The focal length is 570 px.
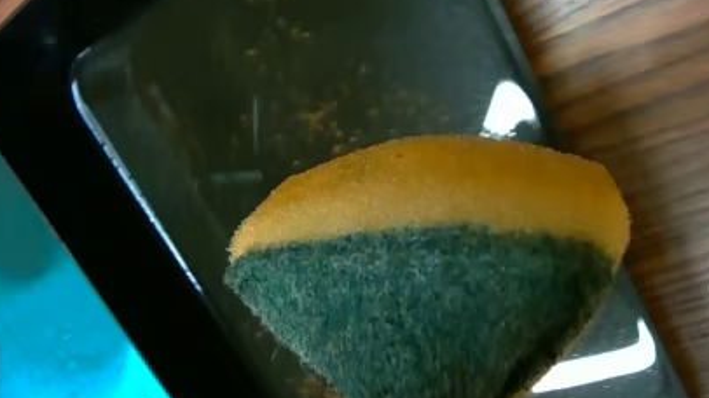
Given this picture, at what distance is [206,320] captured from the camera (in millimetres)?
260

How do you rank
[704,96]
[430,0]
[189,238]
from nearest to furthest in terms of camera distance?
1. [704,96]
2. [430,0]
3. [189,238]

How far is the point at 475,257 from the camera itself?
6.2 cm

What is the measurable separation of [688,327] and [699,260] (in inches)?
0.99

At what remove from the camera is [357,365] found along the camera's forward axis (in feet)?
0.22

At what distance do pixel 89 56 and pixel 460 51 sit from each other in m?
0.15

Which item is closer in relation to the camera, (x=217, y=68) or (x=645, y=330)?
(x=645, y=330)

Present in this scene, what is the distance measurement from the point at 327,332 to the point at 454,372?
1.6 centimetres

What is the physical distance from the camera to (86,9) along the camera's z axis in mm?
215

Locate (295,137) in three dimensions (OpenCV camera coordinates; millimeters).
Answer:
(-21, -23, 216)

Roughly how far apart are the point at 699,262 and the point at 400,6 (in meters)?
0.13

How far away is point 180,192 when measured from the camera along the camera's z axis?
249 mm

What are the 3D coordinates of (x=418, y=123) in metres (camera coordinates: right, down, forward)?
(0.022, -0.026, 0.194)

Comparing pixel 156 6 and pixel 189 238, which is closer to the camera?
pixel 156 6

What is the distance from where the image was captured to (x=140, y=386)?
30.9 centimetres

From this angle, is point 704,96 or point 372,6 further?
point 372,6

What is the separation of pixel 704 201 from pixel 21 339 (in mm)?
352

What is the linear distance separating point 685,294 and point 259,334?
177mm

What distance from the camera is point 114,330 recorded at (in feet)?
0.99

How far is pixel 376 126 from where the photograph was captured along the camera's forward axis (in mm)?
201

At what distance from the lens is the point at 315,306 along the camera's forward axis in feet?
0.23

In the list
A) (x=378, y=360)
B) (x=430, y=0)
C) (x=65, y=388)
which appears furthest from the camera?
(x=65, y=388)

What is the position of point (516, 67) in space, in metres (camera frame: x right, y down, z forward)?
(0.051, -0.041, 0.174)
